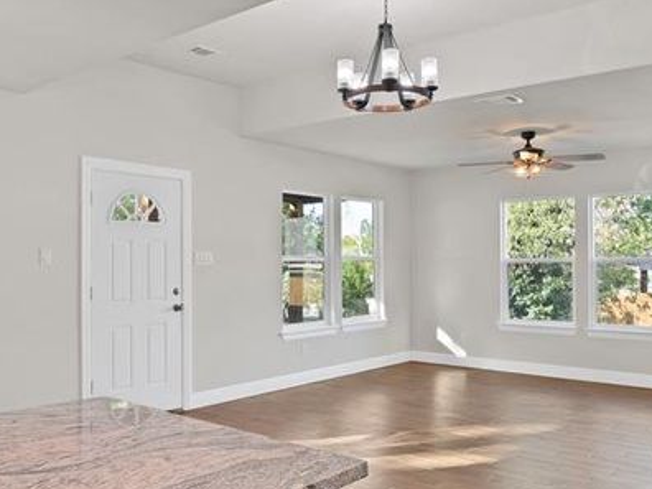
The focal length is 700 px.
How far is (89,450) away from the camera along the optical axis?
1537 mm

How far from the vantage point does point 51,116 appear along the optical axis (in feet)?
16.5

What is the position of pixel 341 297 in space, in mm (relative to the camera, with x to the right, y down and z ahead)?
(157, 609, 7894)

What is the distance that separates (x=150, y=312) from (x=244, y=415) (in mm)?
1173

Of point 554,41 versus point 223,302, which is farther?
point 223,302

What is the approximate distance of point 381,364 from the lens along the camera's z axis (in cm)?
842

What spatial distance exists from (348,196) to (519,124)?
7.79 ft

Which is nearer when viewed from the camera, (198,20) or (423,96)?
(198,20)

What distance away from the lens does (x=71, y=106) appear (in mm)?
5162

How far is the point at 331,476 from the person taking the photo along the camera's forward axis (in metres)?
1.37

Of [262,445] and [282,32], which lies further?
[282,32]

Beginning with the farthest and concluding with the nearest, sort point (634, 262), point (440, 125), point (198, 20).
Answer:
point (634, 262)
point (440, 125)
point (198, 20)

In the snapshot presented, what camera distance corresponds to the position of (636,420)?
5.76 meters

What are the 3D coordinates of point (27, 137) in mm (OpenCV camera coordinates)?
(-2142, -759, 4874)

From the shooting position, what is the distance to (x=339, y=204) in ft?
25.9

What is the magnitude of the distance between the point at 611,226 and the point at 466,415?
2976 millimetres

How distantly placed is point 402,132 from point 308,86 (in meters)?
1.01

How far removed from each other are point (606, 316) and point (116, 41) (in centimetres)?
593

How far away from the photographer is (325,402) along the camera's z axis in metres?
6.35

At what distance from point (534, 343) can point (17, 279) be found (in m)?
5.67

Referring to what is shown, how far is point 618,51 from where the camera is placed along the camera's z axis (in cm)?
442

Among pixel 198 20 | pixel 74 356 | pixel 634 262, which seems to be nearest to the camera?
pixel 198 20

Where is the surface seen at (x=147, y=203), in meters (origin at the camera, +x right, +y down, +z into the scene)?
(-1.50, -0.34, 5.71)
